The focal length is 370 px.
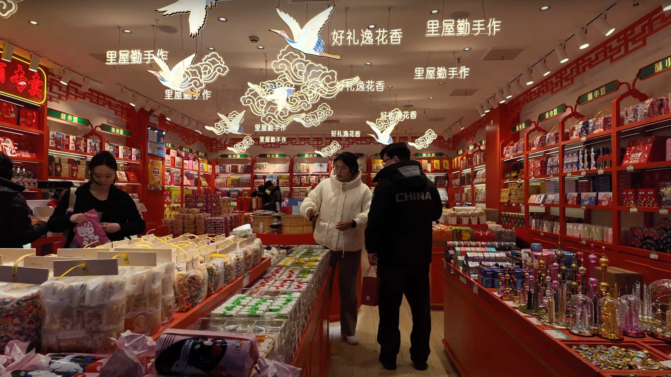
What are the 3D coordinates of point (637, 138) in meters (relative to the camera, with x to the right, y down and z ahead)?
(3.47, -0.57, 4.27)

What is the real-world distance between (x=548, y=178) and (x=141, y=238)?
20.0 ft

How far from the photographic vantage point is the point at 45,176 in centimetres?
573

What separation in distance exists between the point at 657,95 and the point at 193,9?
5.03m

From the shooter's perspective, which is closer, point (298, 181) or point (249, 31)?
point (249, 31)

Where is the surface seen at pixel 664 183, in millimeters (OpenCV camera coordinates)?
(3300, -49, 3725)

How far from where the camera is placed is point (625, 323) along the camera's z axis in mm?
1701

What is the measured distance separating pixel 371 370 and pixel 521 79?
5733mm

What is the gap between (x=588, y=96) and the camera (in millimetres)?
5336

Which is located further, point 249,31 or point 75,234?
point 249,31

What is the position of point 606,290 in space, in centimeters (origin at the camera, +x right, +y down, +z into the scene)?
(129, 49, 177)

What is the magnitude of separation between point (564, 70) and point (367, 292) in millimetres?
5251

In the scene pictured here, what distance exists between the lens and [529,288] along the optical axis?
204 cm

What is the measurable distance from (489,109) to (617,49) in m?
3.56

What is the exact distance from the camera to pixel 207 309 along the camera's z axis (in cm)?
167

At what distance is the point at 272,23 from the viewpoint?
472cm

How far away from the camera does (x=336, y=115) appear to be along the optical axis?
9.95m

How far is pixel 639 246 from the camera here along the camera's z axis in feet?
13.4

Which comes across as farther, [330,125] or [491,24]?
[330,125]

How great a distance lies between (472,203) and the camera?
32.8ft

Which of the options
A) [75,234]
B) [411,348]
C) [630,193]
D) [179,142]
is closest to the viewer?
[75,234]

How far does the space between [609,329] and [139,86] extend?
8065 millimetres

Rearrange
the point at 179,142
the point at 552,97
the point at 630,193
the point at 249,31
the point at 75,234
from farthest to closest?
the point at 179,142 → the point at 552,97 → the point at 249,31 → the point at 630,193 → the point at 75,234
